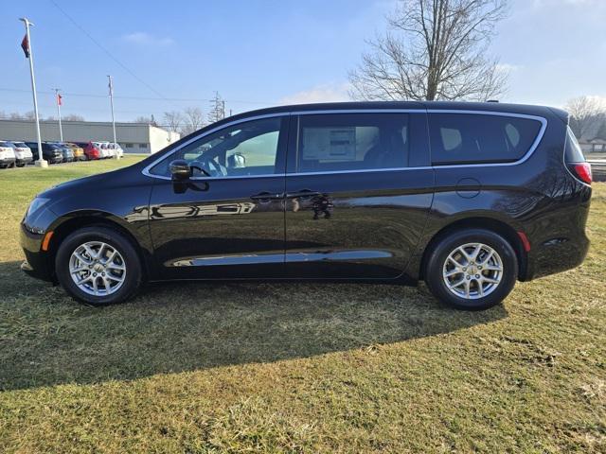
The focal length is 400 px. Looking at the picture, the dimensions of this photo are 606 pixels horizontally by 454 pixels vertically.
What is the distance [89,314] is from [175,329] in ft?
2.80

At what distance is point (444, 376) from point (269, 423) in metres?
1.18

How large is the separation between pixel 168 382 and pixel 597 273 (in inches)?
183

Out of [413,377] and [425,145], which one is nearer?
[413,377]

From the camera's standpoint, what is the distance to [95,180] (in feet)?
11.5

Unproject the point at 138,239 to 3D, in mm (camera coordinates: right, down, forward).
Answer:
(-1425, 111, 3447)

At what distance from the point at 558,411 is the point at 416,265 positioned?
1.49m

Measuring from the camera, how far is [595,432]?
211cm

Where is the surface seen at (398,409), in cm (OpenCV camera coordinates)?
(54, 104, 227)

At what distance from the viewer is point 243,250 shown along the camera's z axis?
3449 millimetres

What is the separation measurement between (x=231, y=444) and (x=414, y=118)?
9.33ft

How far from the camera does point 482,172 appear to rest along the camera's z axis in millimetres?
3363

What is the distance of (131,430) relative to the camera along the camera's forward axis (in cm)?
210

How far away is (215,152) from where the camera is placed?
351 cm

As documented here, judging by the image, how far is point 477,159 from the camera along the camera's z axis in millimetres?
3406

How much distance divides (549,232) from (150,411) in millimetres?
3346

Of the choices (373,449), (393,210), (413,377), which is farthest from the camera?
(393,210)

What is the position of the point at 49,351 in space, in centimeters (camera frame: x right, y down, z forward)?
(-182, 90, 286)

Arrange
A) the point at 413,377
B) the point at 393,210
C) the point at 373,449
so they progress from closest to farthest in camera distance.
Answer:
the point at 373,449
the point at 413,377
the point at 393,210

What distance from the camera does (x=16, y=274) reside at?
4.37 metres

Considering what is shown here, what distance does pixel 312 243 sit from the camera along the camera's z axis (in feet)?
11.2

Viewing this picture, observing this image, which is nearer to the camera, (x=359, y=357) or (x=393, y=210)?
(x=359, y=357)

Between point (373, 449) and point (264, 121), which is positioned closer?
point (373, 449)
